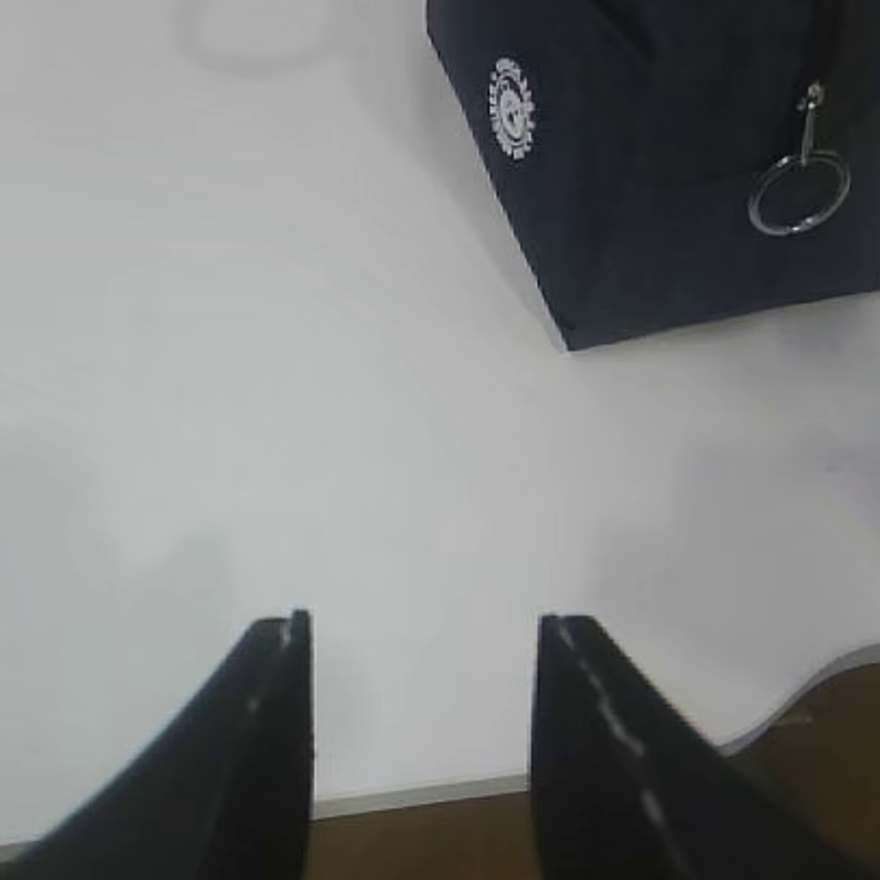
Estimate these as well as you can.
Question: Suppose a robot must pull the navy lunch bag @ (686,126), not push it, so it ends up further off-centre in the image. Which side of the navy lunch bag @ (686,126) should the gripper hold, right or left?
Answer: right

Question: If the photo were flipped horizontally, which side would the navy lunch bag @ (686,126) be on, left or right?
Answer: left

